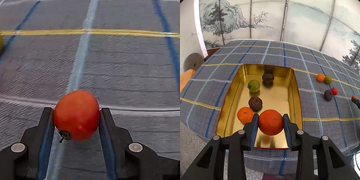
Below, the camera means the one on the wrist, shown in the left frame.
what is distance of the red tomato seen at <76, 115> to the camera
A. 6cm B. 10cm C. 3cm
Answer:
B. 10cm
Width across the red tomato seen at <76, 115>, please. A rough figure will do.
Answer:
3cm.
